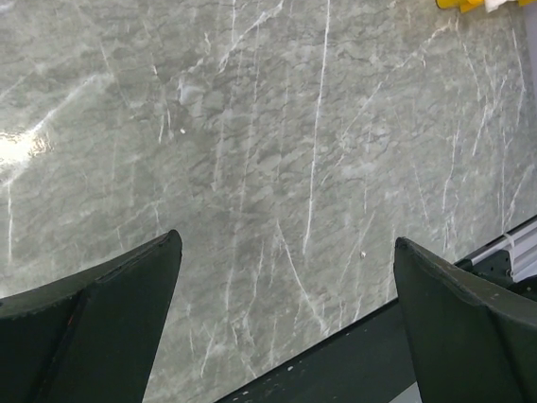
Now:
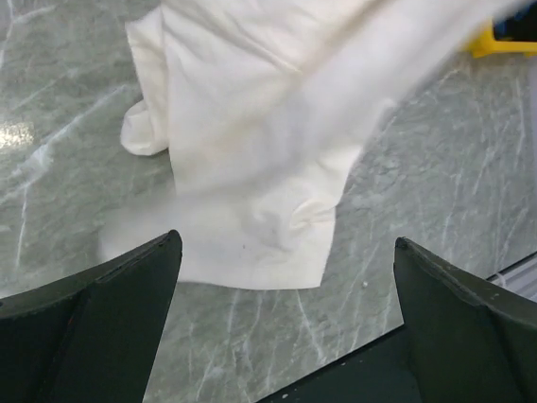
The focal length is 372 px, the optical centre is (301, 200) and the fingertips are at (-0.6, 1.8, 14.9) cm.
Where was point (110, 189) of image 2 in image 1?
[92, 179]
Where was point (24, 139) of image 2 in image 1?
[1, 138]
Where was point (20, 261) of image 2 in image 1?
[12, 256]
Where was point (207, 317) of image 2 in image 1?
[203, 297]
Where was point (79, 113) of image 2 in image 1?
[52, 108]
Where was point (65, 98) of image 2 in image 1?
[36, 94]
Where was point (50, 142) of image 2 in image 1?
[27, 138]
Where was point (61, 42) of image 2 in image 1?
[25, 38]
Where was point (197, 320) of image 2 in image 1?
[193, 300]
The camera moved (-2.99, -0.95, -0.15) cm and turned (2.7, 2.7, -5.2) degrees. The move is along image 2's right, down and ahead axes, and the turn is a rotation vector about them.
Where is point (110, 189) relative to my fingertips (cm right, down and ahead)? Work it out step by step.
Match in image 1: (92, 179)
Lens distortion: small
Corrected for the turn = (92, 179) rotated by (-2.7, -2.7, 5.2) degrees = (71, 176)
Parallax in x = 71 - 110 = -39 px
Pixels from centre = 71 - 301 = -230 px
Depth = (focal length * move right - pixels from centre * move ahead) / parallax = (372 * (-2.99) - (-230) * (-0.15)) / (-39) = (-1112.28 - 34.5) / (-39) = -1146.78 / (-39) = 29.4 cm
Right of the camera = (x - centre x) * depth / focal length = (110 - 301) * 29.4 / 372 = -15.1 cm
Down from the camera = (y - centre y) * depth / focal length = (189 - 200) * 29.4 / 372 = -0.9 cm
From the fingertips = (right, down, depth) - fingertips = (-15.1, -0.9, 29.4) - (-0.6, 1.8, 14.9) = (-14.5, -2.7, 14.5) cm
Between the fingers? no
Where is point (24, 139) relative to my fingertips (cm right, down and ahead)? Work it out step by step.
Match in image 1: (1, 138)
Lens distortion: small
Corrected for the turn = (1, 138) rotated by (-2.7, -2.7, 5.2) degrees = (-20, 125)
Parallax in x = -20 - 24 = -44 px
Pixels from centre = -20 - 301 = -321 px
Depth = (focal length * move right - pixels from centre * move ahead) / parallax = (372 * (-2.99) - (-321) * (-0.15)) / (-44) = (-1112.28 - 48.15) / (-44) = -1160.43 / (-44) = 26.4 cm
Right of the camera ~ -20.0 cm
Down from the camera ~ -4.4 cm
From the fingertips = (right, down, depth) - fingertips = (-20.0, -4.4, 26.4) - (-0.6, 1.8, 14.9) = (-19.4, -6.2, 11.5) cm
Between the fingers? no
